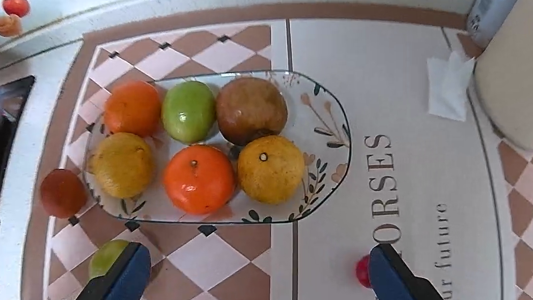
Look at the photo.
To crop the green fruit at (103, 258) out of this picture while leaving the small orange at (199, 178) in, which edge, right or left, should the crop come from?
Left

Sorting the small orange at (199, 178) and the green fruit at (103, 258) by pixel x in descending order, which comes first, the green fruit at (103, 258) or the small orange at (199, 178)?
The small orange

